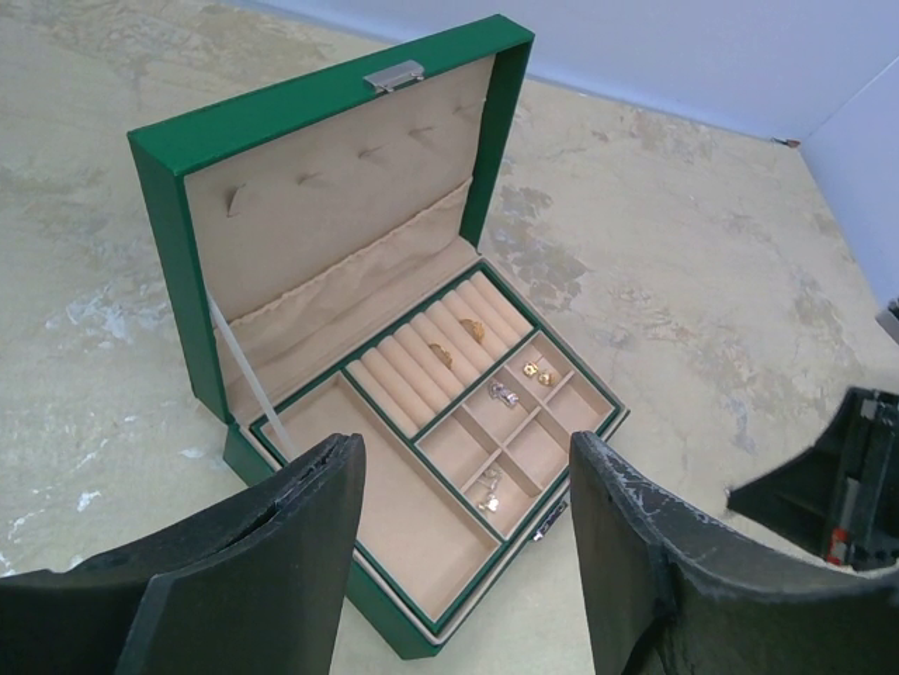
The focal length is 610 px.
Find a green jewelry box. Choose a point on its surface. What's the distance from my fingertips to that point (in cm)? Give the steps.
Where the fingertips would meet: at (464, 446), depth: about 14.8 cm
Green jewelry box: at (361, 331), depth: about 39.7 cm
Ahead = object depth - fingertip depth = 39.7 - 14.8 = 24.9 cm
Right of the fingertips: about -8.1 cm
Down from the fingertips: about -3.3 cm
Distance = sqrt(ahead^2 + right^2 + down^2) = sqrt(24.9^2 + (-8.1)^2 + (-3.3)^2) = 26.4 cm
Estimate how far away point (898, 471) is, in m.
0.316
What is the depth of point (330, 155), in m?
0.294
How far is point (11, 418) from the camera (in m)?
0.342
